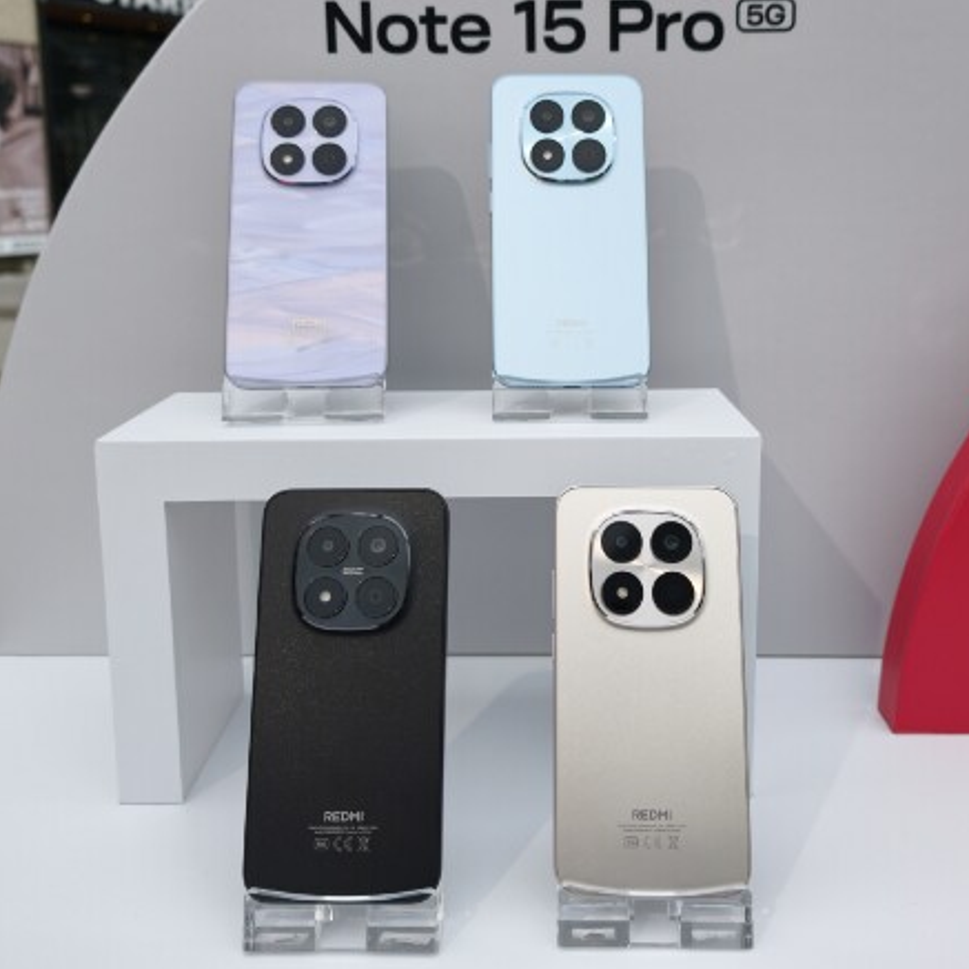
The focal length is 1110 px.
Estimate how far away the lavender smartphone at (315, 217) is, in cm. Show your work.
Opposite edges: (305, 82), (305, 387)
Real size parallel to the image plane ≈ 15.5 cm
Size in the image = 387 - 82 = 305 px
Distance from the camera = focal length × real size / size in the image = 1110 × 15.5 / 305 = 56.4 cm
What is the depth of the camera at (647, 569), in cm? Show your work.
Opposite edges: (646, 509), (646, 630)
Real size parallel to the image plane ≈ 5.0 cm
Size in the image = 630 - 509 = 121 px
Distance from the camera = focal length × real size / size in the image = 1110 × 5.0 / 121 = 45.9 cm
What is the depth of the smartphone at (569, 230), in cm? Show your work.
Opposite edges: (567, 74), (571, 386)
Real size parallel to the image plane ≈ 15.8 cm
Size in the image = √((571 - 567)² + (386 - 74)²) = 312 px
Distance from the camera = focal length × real size / size in the image = 1110 × 15.8 / 312 = 56.2 cm
